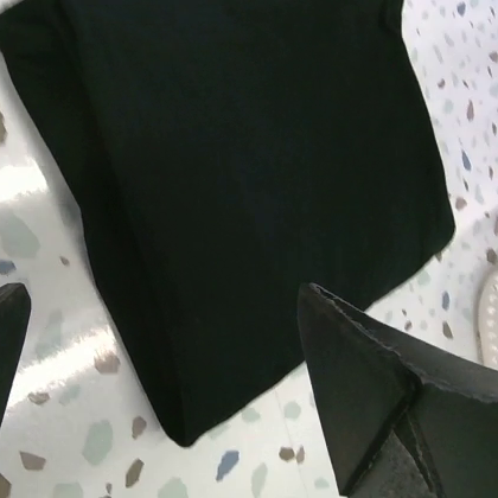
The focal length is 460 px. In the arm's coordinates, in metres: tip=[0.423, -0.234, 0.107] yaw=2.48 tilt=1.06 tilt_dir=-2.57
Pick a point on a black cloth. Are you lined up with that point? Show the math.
Black cloth: at (230, 115)
Where the gripper would land if lowered vertically: (73, 287)
Gap right in the picture ≈ 0.077 m
Gap up in the picture ≈ 0.093 m
Picture right, in the arm's axes = (cos(yaw), sin(yaw)) = (cos(2.48), sin(2.48)) = (-0.789, 0.614)
Picture up, in the arm's axes = (-sin(yaw), cos(yaw)) = (-0.614, -0.789)
Move = gap right × picture right + gap up × picture up = 0.077 × (-0.789, 0.614) + 0.093 × (-0.614, -0.789) = (-0.118, -0.026) m
New position = tip + move = (0.423, -0.234) + (-0.118, -0.026) = (0.305, -0.260) m
Distance to move = √((-0.118)² + (-0.026)²) = 0.121 m
Lined up (within 0.02 m)? 0.121 ≥ 0.02, so no
